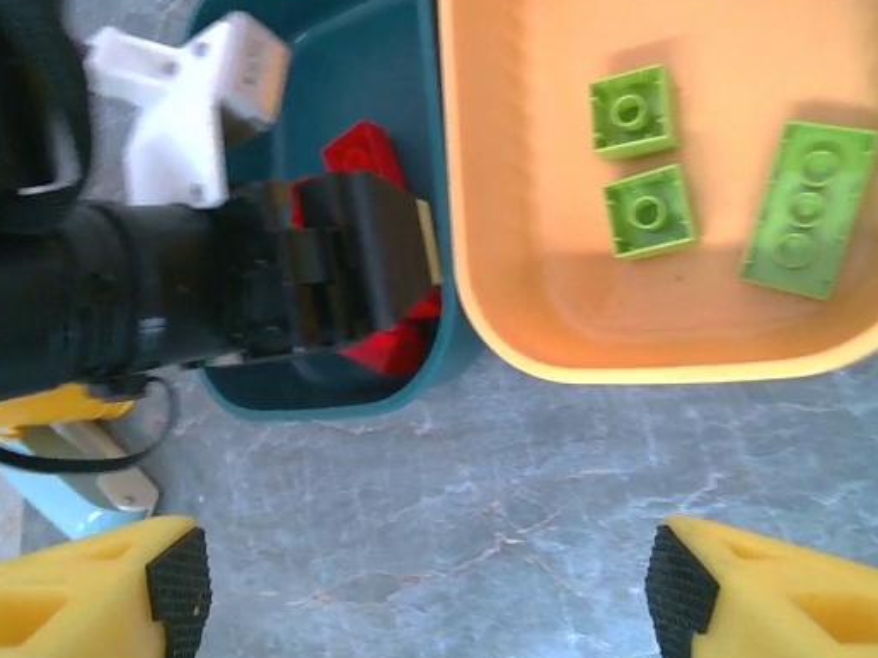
Does a rightward nudge carry the orange container @ (786, 4) away from the centre or toward the centre of the image?
(1) toward the centre (2) away from the centre
(2)
Hand placement for shoving the green brick @ (820, 174) away from the gripper: left or right side of it, from the camera's view?
(1) right (2) left
(2)
